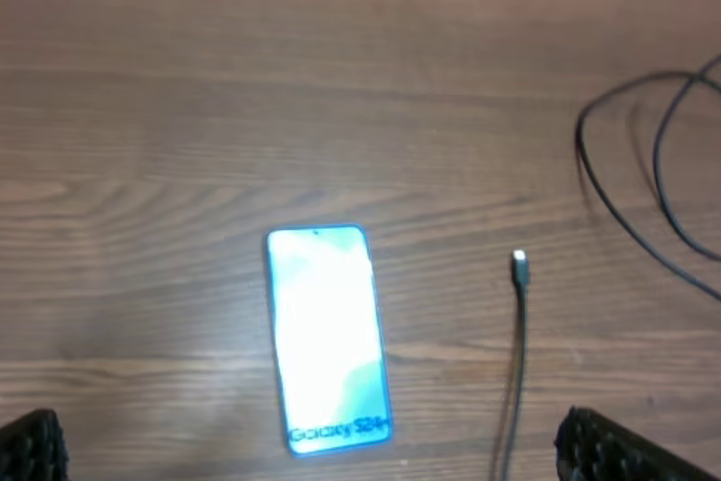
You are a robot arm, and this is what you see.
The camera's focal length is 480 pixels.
Guess how far the phone at [326, 317] is from the lens.
Options: 177 millimeters | 343 millimeters
343 millimeters
Figure out whether the phone at [326, 317] lies left or right of the hand.
Options: right | left
right
